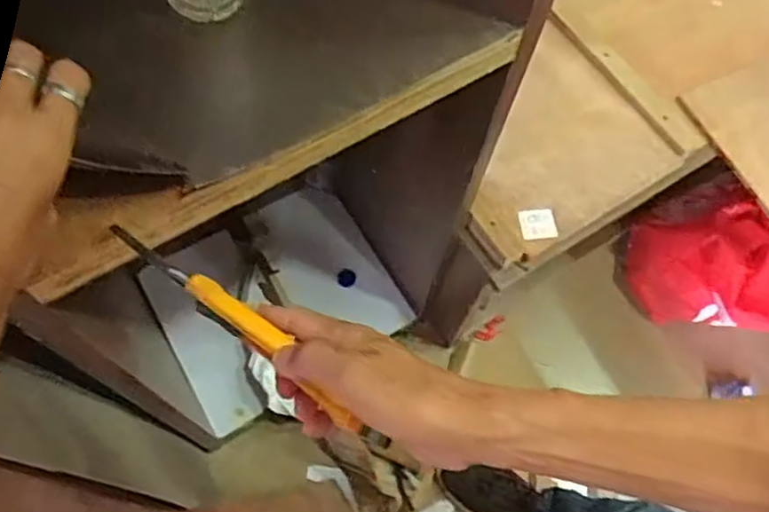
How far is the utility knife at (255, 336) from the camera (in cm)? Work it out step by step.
Edges: (116, 225), (363, 433)
Physical size parallel to the image plane ≈ 19.6 cm
Apparent size = √((363 − 116)² + (433 − 225)²) = 323 px
Focal length ≈ 680 px
Depth = focal length × physical size / apparent size = 680 × 19.6 / 323 = 41.3 cm
